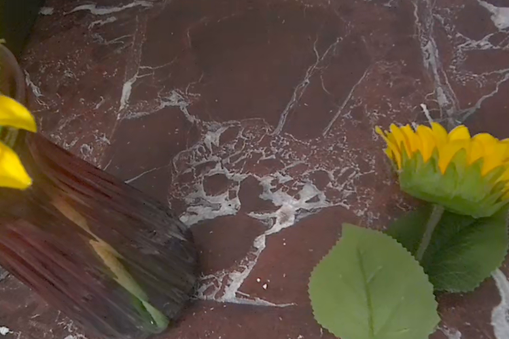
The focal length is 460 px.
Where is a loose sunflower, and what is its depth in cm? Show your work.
Location: (456, 168)
Opposite edges: (440, 206), (463, 125)
Size in pixels = sqrt((463 - 440)^2 + (206 - 125)^2) = 84 px
Physical size: about 4.9 cm
Depth = focal length * physical size / size in pixels = 460 * 4.9 / 84 = 26.8 cm
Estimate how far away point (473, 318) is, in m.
0.291
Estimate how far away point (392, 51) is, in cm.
39.1
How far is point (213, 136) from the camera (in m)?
0.419
